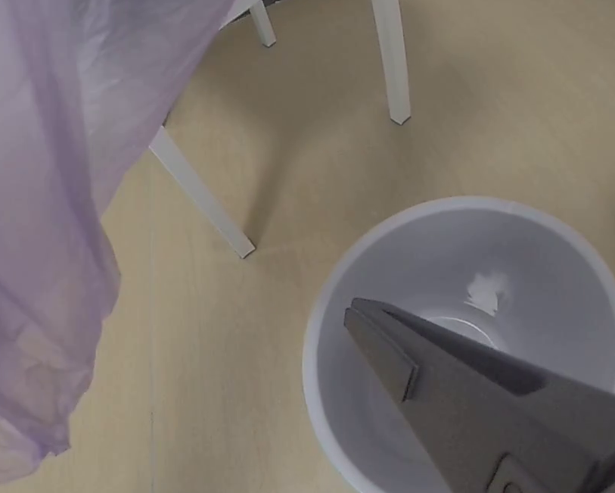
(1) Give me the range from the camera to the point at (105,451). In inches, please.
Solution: 20.5in
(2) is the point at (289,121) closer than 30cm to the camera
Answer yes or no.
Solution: No
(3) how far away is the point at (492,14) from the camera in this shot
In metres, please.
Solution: 0.693m
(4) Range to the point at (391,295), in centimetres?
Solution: 42.1cm
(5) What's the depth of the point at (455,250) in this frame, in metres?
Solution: 0.374m
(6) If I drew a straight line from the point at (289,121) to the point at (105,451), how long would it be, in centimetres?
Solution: 61.6cm
